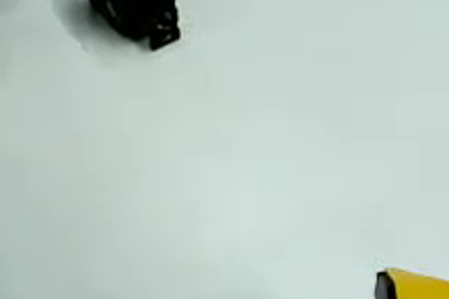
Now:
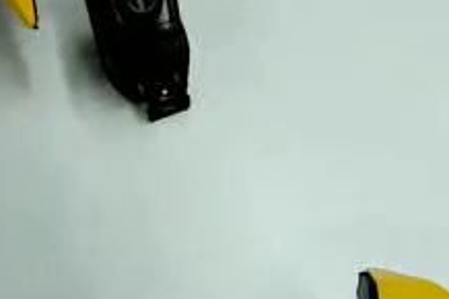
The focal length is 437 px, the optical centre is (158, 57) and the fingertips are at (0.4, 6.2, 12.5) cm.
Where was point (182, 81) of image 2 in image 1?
[173, 17]
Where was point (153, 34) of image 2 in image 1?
out of view
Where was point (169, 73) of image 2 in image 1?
[162, 12]
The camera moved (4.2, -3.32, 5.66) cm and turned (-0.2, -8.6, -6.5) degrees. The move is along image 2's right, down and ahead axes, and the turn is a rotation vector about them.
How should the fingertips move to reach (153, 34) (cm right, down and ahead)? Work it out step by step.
In image 1: out of view, so can't triangulate
Depth: about 22.0 cm
Right of the camera = (x - centre x) * depth / focal length = (153 - 158) * 22.0 / 437 = -0.3 cm
Down from the camera = (y - centre y) * depth / focal length = (34 - 57) * 22.0 / 437 = -1.2 cm
Offset = (right, down, depth) - fingertips = (-0.3, -1.2, 22.0) - (0.4, 6.2, 12.5) = (-0.7, -7.4, 9.5) cm
If I closed now, would that point be between the fingertips? no
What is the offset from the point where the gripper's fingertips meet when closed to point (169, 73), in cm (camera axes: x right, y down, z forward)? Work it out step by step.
In image 1: (162, 12)
Lens distortion: small
Corrected for the turn = (162, 12) rotated by (0.2, 8.6, 6.5) degrees = (233, 14)
Shift in x = 233 - 169 = 64 px
Pixels from centre = 233 - 158 = 75 px
Depth = (focal length * move right - pixels from centre * move ahead) / shift = (437 * 4.2 - 75 * 5.66) / 64 = (1835.4 - 424.5) / 64 = 1410.9 / 64 = 22.0 cm
Right of the camera = (x - centre x) * depth / focal length = (169 - 158) * 22.0 / 437 = 0.6 cm
Down from the camera = (y - centre y) * depth / focal length = (73 - 57) * 22.0 / 437 = 0.8 cm
Offset = (right, down, depth) - fingertips = (0.6, 0.8, 22.0) - (0.4, 6.2, 12.5) = (0.2, -5.4, 9.5) cm
If I closed now, would that point be between the fingertips? no
